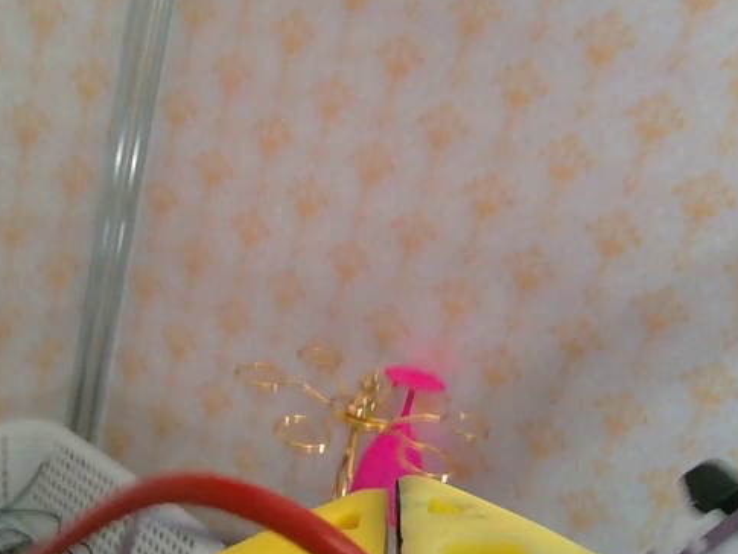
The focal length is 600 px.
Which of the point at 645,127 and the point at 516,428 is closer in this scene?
the point at 645,127

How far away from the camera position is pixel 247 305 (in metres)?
0.794

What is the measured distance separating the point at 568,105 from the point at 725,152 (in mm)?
160

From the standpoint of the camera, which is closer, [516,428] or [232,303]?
[516,428]

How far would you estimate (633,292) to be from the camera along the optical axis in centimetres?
62.0

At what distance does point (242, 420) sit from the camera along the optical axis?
819 millimetres

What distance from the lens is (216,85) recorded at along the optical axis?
0.772 metres

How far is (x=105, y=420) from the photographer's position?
91.0 cm

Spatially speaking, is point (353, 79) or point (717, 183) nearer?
point (717, 183)

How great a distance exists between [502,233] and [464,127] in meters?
0.126

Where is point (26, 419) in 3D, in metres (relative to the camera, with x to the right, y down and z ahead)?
(-0.467, 0.195, 0.829)

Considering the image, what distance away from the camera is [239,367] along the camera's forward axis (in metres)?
0.809

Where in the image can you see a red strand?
[175,495]

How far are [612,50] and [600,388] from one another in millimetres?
355

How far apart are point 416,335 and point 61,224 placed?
472 mm

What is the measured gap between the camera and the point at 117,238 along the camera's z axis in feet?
2.735

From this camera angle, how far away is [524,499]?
68.7 centimetres

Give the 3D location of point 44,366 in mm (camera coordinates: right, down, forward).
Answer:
(-441, 122, 829)
